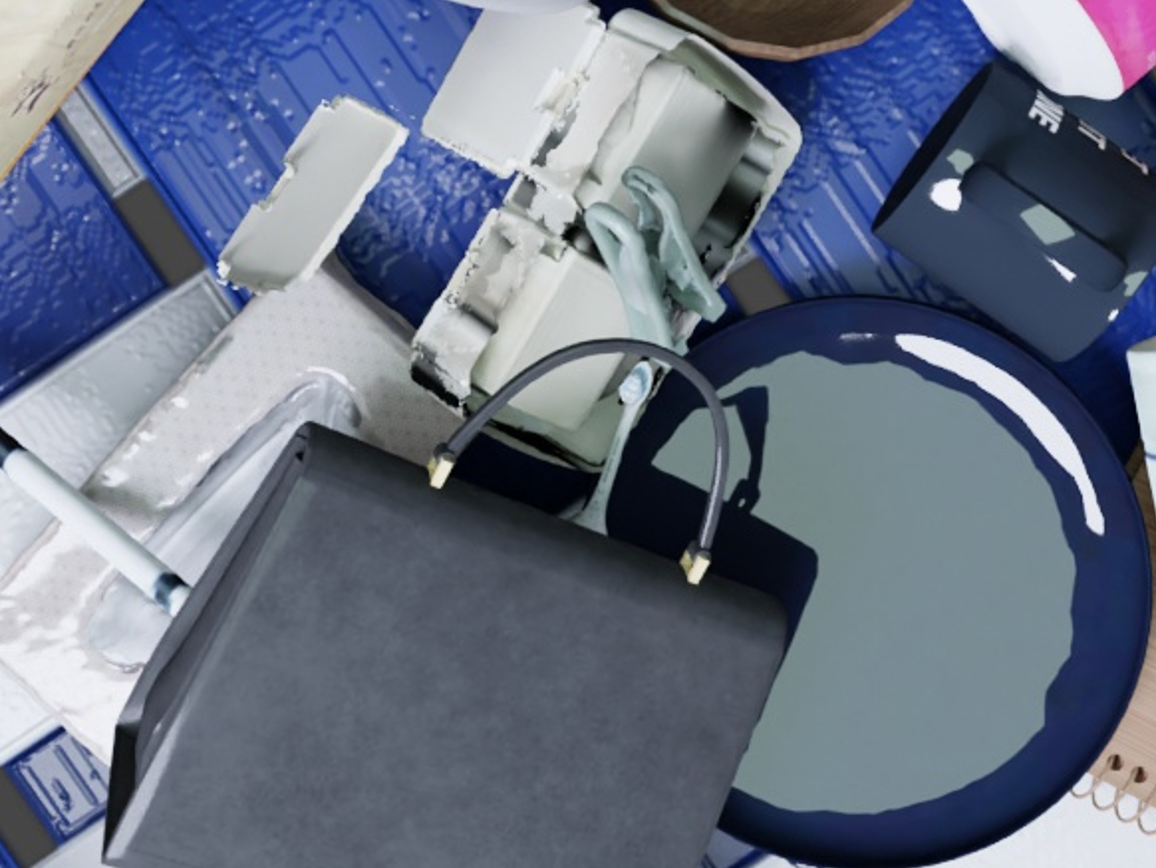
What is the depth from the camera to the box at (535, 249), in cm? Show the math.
Edges: (223, 248), (606, 461)
True size parallel to the image plane ≈ 14.0 cm
Apparent size = √((606 − 223)² + (461 − 248)²) = 438 px
Focal length ≈ 1820 px
Depth = focal length × true size / apparent size = 1820 × 14.0 / 438 = 58.2 cm
